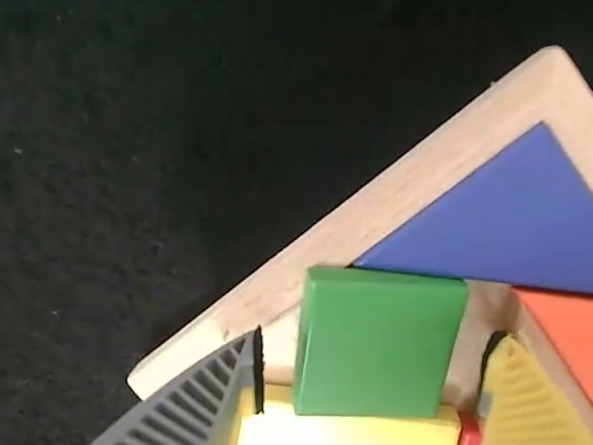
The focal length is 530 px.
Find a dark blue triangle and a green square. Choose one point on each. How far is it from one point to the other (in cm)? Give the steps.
Dark blue triangle: at (514, 227), depth ≈ 11.7 cm
Green square: at (379, 344), depth ≈ 12.0 cm
Offset in the image plane ≈ 3.9 cm
Depth offset = 12.0 - 11.7 = 0.3 cm
Distance = √(offset in the image plane² + depth offset²) = √(3.9² + 0.3²) = 3.9 cm
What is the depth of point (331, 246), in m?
0.120
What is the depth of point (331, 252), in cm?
12.1
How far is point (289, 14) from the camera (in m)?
0.108
